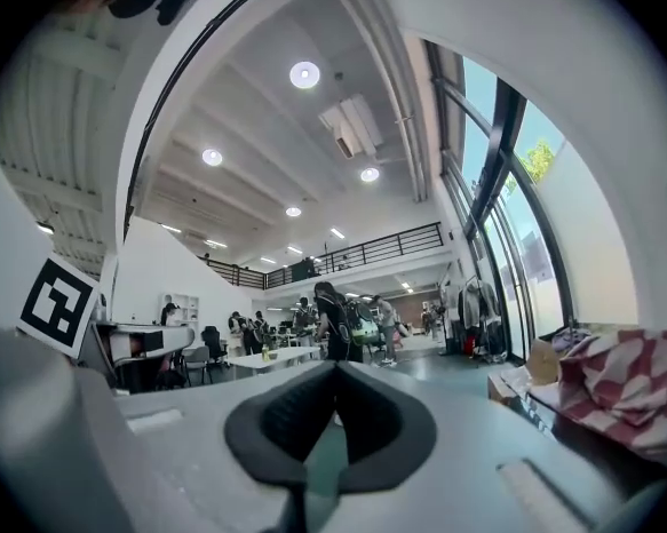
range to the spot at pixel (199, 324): 3.481 meters
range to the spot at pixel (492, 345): 1.981 meters
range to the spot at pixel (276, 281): 6.465 meters
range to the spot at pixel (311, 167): 4.777 meters
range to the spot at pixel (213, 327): 3.810 meters
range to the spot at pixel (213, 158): 3.625 meters
